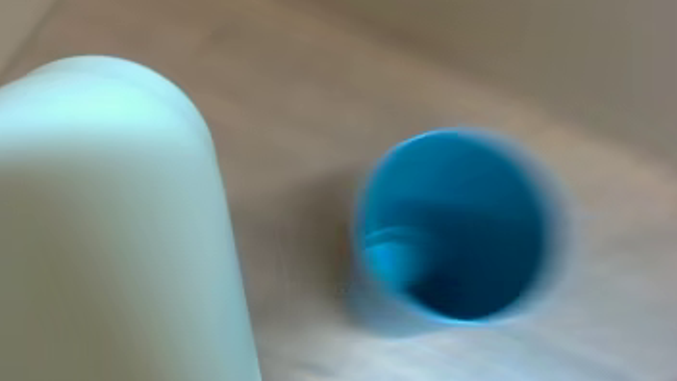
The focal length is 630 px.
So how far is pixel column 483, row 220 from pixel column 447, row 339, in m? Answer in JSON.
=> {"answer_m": 0.117}
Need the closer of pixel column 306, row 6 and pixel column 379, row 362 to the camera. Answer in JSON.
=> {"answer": "pixel column 379, row 362"}
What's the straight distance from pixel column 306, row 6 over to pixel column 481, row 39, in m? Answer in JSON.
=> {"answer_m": 0.139}
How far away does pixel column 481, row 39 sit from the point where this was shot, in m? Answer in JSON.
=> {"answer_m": 0.463}
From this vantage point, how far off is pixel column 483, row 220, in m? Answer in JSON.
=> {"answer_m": 0.348}
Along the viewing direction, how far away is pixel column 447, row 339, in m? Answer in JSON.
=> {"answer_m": 0.430}
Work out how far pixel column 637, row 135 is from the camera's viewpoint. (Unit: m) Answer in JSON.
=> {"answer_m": 0.480}
